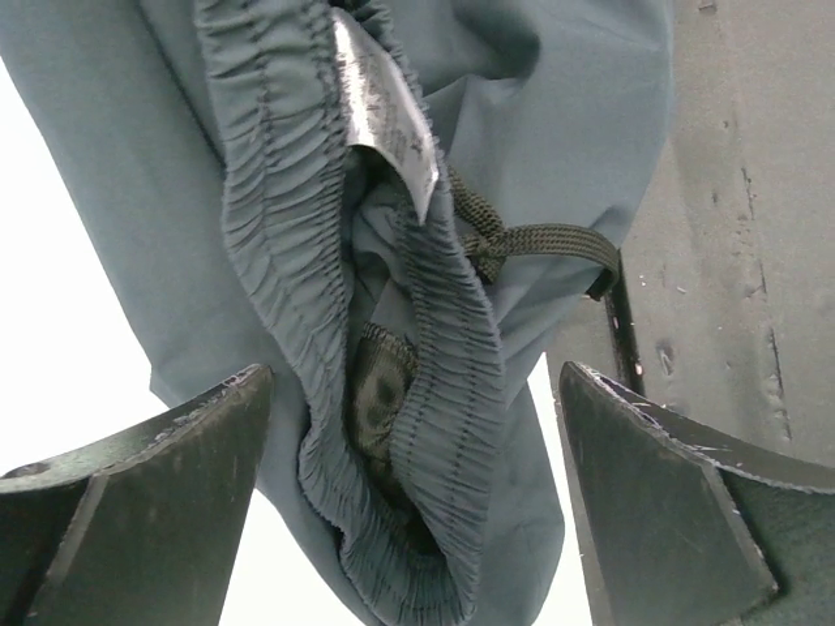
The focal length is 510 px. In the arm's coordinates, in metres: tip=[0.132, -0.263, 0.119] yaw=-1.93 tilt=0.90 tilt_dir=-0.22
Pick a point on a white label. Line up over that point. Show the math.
White label: pixel (384, 116)
Spot straight below the gripper: (430, 368)
Offset right in the image ≈ -0.004 m
Offset up in the image ≈ 0.070 m
Image right, in the arm's axes = (cos(yaw), sin(yaw)) = (cos(-1.93), sin(-1.93)) = (-0.352, -0.936)
Image up, in the arm's axes = (-sin(yaw), cos(yaw)) = (0.936, -0.352)
Move = offset right · image right + offset up · image up = -0.004 · (-0.352, -0.936) + 0.070 · (0.936, -0.352) = (0.067, -0.021) m
New position = tip + move = (0.132, -0.263) + (0.067, -0.021) = (0.199, -0.284) m
Distance to move = √(0.067² + (-0.021)²) = 0.070 m
Lined up to begin with (within 0.02 m)? 0.070 ≥ 0.02, so no
